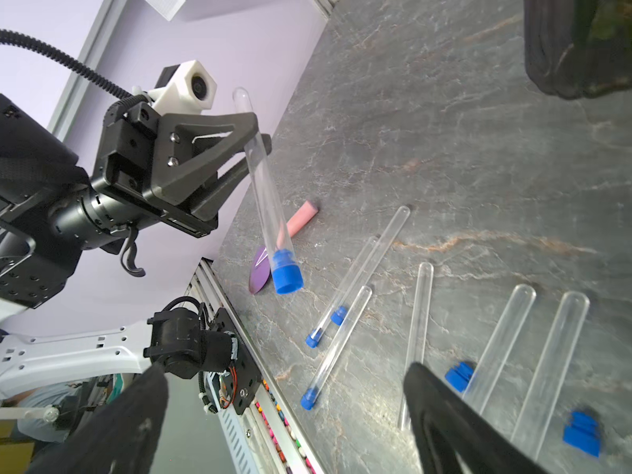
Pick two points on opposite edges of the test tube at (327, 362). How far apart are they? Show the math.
Real span: about 15.9 cm
Opposite edges: (304, 408), (368, 287)
Apparent span = sqrt((368 - 304)^2 + (408 - 287)^2) = 137 px
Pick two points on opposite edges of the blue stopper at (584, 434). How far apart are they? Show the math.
Real span: about 2.1 cm
Opposite edges: (578, 448), (593, 417)
Apparent span = sqrt((593 - 578)^2 + (448 - 417)^2) = 34 px
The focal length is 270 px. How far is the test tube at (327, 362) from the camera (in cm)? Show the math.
Depth = focal length * real span / apparent span = 270 * 15.9 / 137 = 31.3 cm
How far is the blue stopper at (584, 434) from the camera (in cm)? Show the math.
Depth = focal length * real span / apparent span = 270 * 2.1 / 34 = 16.7 cm
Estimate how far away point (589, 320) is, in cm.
19.0
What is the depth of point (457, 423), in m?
0.067
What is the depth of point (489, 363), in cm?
22.2
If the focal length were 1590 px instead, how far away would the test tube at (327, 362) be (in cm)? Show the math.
Depth = focal length * real span / apparent span = 1590 * 15.9 / 137 = 184.5 cm
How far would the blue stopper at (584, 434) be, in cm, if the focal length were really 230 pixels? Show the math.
Depth = focal length * real span / apparent span = 230 * 2.1 / 34 = 14.2 cm
